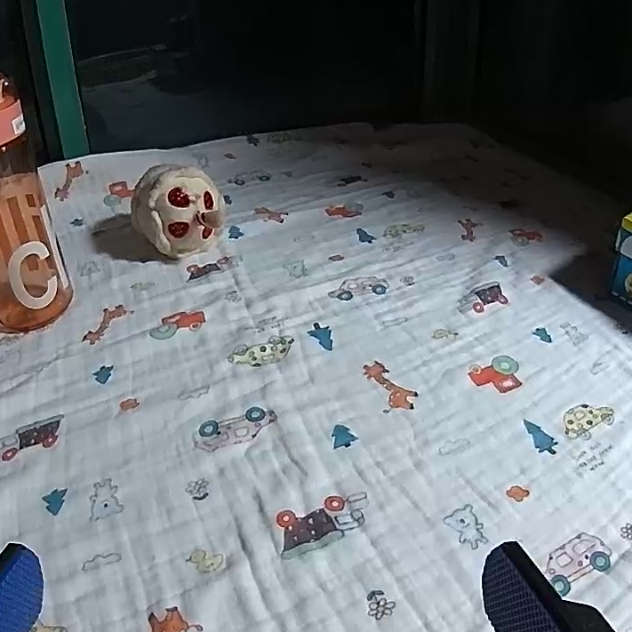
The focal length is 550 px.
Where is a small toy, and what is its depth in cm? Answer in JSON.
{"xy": [178, 209], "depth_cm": 46.5}
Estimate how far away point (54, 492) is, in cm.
31.5
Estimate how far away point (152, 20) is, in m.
0.545
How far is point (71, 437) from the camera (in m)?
0.347
